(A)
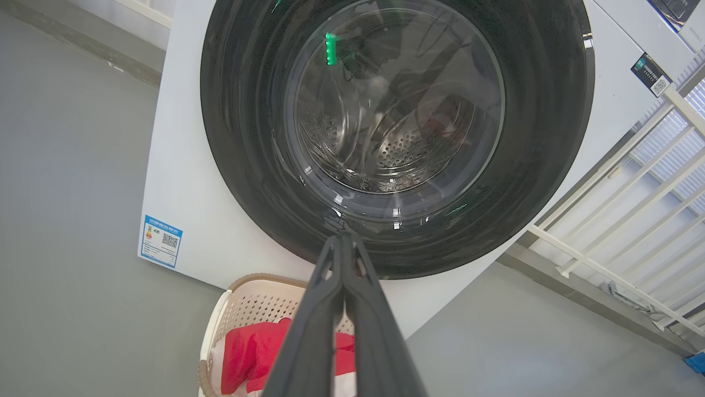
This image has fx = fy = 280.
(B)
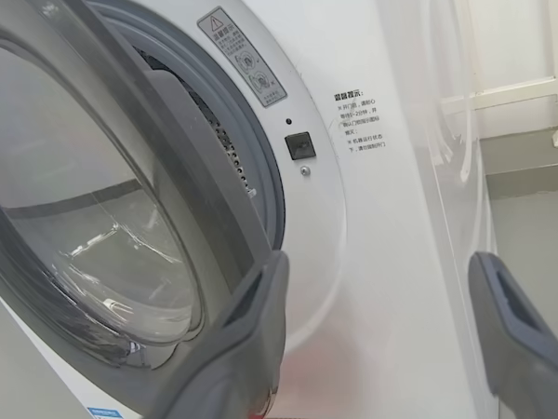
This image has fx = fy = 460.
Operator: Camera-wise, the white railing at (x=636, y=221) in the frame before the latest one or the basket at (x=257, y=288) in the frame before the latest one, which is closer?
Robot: the basket
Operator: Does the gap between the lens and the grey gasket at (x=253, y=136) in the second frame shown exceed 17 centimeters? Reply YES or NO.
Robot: YES
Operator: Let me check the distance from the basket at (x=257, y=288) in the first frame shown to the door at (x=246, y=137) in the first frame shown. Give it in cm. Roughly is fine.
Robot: ~25 centimeters
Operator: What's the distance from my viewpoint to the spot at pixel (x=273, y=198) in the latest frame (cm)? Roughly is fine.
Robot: ~39 centimeters
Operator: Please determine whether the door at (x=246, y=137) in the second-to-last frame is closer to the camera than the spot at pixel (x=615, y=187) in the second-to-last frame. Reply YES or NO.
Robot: YES
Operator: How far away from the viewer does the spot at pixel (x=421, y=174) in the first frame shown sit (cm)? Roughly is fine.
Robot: ~41 centimeters
